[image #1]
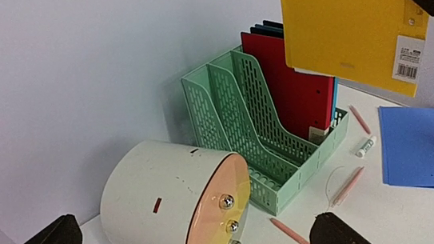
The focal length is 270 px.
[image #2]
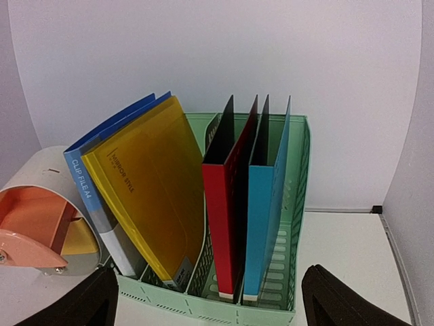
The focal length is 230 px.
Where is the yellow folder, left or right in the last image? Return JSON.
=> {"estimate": "left"}
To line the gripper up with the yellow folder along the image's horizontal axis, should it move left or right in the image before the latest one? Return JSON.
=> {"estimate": "right"}
